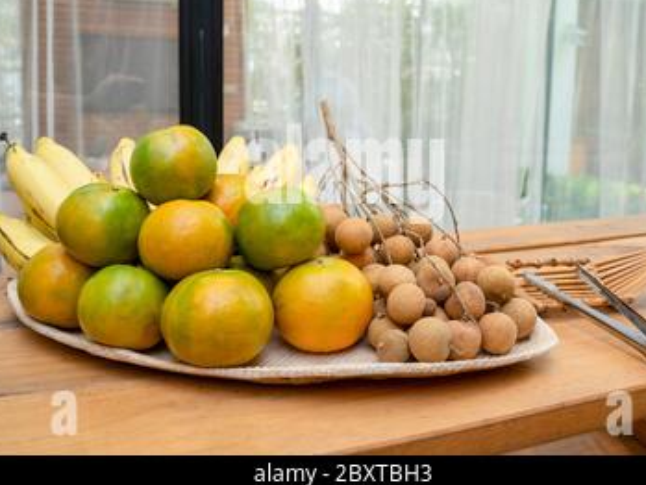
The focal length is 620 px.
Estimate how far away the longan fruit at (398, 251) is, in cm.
54.6
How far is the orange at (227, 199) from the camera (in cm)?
54.2
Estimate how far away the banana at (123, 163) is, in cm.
70.8
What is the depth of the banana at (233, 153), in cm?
72.1
